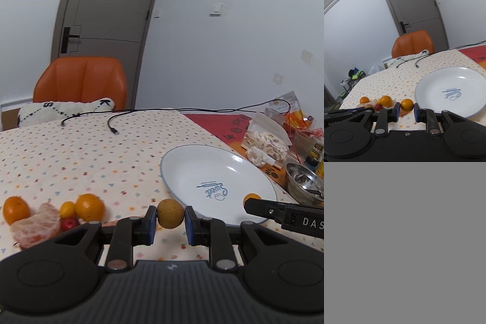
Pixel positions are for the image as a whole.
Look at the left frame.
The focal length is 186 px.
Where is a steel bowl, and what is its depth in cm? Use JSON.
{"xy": [307, 183], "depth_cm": 38.2}
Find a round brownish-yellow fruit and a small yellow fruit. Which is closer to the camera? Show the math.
Round brownish-yellow fruit: pixel (170, 214), depth ≈ 14.5 cm
Small yellow fruit: pixel (68, 209), depth ≈ 19.8 cm
Compare the depths: 14.5 < 19.8
Closer: round brownish-yellow fruit
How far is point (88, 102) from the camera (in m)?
0.81
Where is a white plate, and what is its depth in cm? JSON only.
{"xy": [198, 169], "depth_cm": 34.9}
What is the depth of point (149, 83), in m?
1.59
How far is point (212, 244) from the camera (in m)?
0.08
